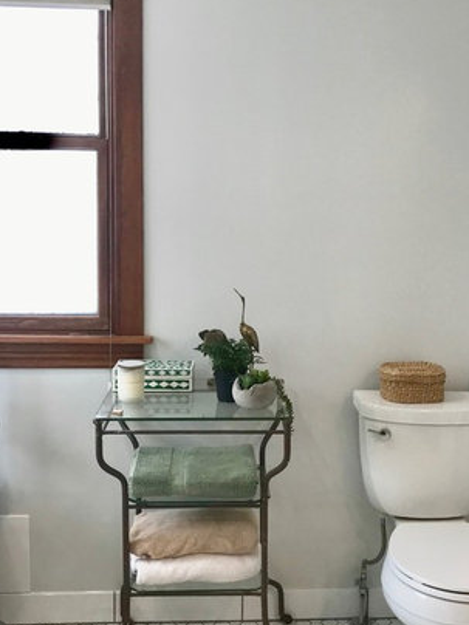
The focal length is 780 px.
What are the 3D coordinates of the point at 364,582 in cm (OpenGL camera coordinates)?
(43, -89, -258)

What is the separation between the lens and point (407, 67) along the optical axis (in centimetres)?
238

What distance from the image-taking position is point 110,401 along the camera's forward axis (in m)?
2.26

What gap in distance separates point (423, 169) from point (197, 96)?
74 cm

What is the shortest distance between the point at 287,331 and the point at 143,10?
3.54 feet

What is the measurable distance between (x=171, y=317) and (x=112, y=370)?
0.24 m

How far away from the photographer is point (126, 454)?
2575 mm

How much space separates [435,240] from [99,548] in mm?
1480

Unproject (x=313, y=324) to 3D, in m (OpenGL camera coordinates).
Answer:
(0.25, -0.04, -2.49)

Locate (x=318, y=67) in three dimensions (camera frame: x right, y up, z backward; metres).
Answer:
(0.26, 0.75, -2.38)

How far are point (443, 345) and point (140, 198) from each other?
1074 millimetres

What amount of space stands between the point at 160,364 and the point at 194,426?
0.21 meters

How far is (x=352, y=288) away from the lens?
2.48m

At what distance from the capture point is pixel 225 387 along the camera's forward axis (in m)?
2.31

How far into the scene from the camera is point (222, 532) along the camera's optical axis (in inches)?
86.6

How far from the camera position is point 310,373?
8.25 feet

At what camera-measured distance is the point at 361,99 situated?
2.39m

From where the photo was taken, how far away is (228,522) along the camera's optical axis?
2.24 meters
